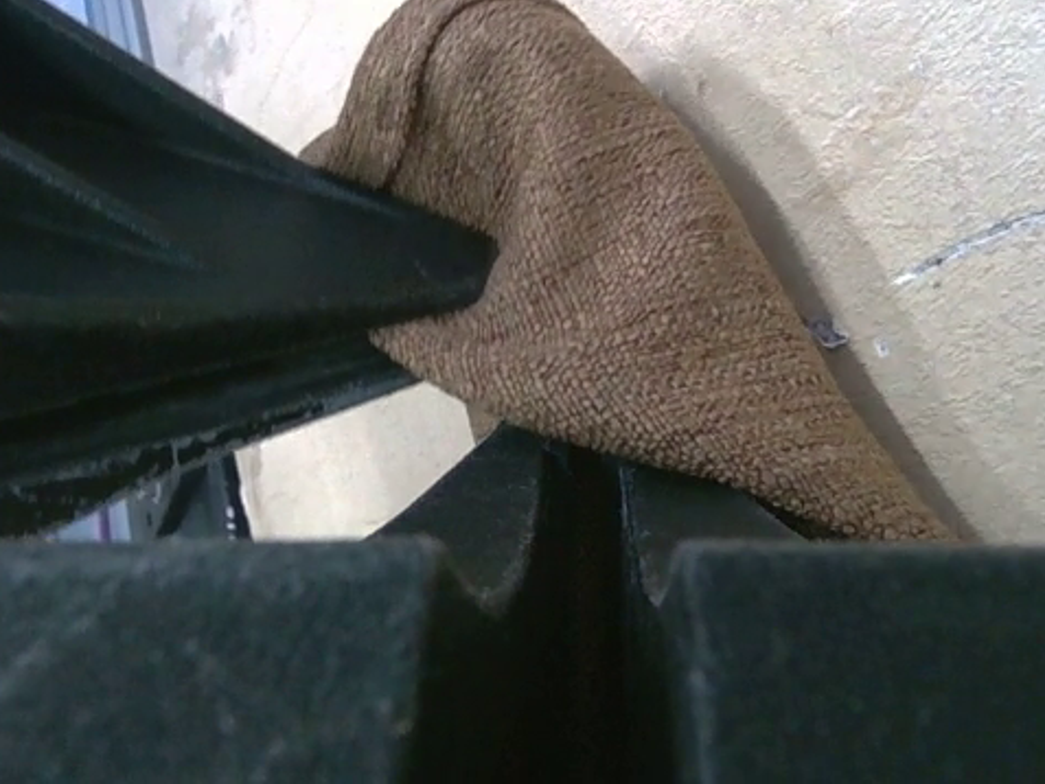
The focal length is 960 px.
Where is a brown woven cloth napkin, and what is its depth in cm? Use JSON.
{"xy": [629, 344], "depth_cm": 10.5}
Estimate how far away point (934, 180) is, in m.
0.113
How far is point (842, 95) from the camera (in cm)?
12.4
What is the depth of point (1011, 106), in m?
0.105
